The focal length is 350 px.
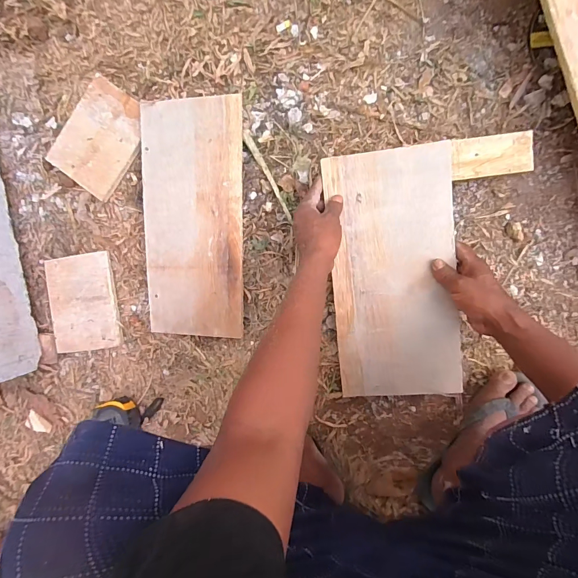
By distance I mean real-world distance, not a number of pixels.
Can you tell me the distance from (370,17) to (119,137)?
47.2cm

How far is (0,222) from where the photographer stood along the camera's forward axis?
0.637 m

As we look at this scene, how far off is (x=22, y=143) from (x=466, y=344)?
0.893 metres

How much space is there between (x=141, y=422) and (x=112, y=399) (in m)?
0.081

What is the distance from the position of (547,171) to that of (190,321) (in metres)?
0.627

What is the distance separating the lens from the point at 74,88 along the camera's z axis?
0.648 metres

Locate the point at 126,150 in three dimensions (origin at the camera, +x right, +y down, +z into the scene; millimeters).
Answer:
(-292, -249, 626)

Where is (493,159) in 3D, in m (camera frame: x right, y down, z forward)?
(0.295, -0.188, 0.503)

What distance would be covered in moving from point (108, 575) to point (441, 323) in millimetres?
480

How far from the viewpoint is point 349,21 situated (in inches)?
22.31

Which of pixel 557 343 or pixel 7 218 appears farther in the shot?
pixel 7 218

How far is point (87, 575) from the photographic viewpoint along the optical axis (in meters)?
0.227

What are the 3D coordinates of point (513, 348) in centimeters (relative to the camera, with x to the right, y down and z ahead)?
(27.7, 7.3, 43.0)

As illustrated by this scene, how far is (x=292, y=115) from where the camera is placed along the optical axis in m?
0.585

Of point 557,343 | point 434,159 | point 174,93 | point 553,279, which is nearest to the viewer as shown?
point 557,343

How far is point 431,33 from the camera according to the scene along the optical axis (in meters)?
0.546

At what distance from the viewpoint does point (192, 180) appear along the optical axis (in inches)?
23.20

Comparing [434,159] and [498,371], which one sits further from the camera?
[498,371]

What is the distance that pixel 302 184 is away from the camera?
0.580 metres

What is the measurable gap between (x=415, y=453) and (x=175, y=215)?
58.7 cm

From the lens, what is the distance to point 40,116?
0.662 metres

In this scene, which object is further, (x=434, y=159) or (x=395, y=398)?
(x=395, y=398)

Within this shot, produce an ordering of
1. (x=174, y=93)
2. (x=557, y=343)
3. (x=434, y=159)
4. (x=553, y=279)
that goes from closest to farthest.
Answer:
(x=557, y=343) → (x=434, y=159) → (x=553, y=279) → (x=174, y=93)
